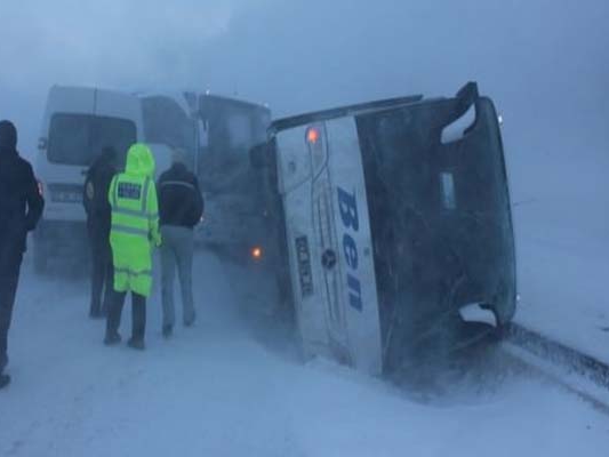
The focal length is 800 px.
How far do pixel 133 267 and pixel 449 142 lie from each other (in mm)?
2962

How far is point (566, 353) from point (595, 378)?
0.64 metres

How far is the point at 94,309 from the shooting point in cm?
818

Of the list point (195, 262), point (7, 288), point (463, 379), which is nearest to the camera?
point (7, 288)

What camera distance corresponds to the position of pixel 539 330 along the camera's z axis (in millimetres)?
7650

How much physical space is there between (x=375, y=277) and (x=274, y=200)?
1.20 m

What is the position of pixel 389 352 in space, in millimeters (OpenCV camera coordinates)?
(738, 1082, 7026)

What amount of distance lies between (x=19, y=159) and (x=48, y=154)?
466 cm

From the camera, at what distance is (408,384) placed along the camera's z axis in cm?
718

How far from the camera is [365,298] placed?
6.95 metres

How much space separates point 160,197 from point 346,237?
207 centimetres

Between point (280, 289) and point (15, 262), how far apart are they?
2425 millimetres

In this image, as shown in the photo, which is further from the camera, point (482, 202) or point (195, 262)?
point (195, 262)

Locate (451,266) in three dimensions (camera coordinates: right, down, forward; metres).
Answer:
(1.27, 0.33, 6.95)

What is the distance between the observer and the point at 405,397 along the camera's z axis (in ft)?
22.1

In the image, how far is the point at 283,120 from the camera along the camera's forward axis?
26.6ft

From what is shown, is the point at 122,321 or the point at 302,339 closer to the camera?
the point at 302,339

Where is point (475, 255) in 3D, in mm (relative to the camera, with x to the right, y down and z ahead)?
(1479, 232, 6953)

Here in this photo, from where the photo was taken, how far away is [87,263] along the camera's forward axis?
35.4 feet

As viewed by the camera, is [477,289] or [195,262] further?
[195,262]

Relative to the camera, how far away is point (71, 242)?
10.5 meters

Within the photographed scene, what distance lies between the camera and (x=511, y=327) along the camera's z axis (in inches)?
305

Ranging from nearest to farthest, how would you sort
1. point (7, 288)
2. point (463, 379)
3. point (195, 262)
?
1. point (7, 288)
2. point (463, 379)
3. point (195, 262)
